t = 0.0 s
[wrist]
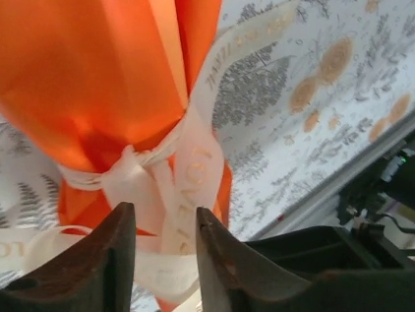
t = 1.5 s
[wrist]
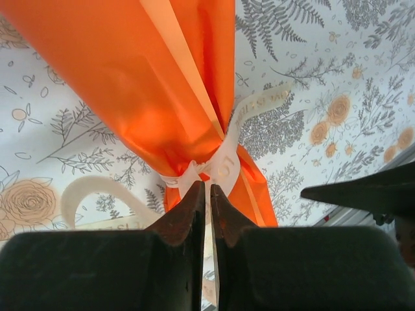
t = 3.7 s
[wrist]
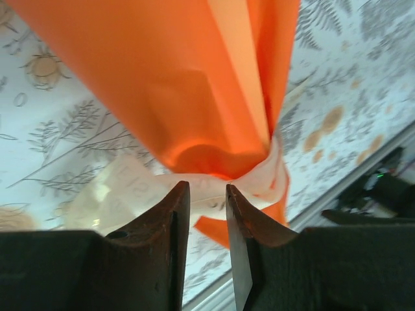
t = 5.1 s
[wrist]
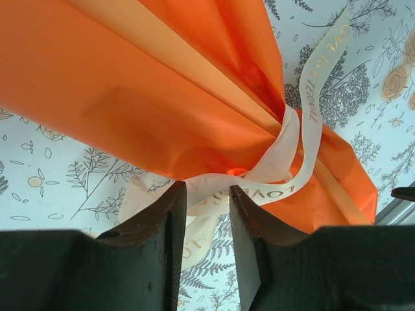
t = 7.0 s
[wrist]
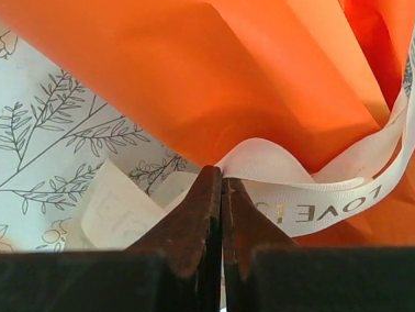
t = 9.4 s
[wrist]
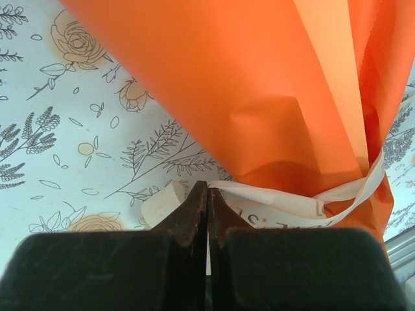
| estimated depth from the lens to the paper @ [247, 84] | 0.117 metres |
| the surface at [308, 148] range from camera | 0.138 metres |
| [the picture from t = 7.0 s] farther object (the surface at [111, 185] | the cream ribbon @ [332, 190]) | the surface at [111, 185] |
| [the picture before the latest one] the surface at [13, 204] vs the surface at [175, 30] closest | the surface at [175, 30] |
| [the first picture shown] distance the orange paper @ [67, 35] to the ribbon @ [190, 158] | 0.079 metres |
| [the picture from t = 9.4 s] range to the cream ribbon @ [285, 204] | 0.145 metres |
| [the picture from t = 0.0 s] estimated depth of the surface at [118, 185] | 0.168 metres |
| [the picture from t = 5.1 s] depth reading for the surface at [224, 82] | 0.132 metres |
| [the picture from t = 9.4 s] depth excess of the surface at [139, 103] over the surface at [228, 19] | 0.055 metres |
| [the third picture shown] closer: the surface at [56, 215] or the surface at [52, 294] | the surface at [52, 294] |
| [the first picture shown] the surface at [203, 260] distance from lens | 0.108 metres |
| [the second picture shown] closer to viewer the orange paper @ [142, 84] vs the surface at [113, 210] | the orange paper @ [142, 84] |
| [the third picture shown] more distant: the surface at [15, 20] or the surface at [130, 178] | the surface at [130, 178] |
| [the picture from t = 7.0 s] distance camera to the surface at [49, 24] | 0.126 metres |
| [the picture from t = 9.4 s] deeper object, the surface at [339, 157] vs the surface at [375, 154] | the surface at [375, 154] |
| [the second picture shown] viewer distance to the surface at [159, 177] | 0.261 metres |
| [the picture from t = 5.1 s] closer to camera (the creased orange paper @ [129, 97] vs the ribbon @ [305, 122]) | the creased orange paper |
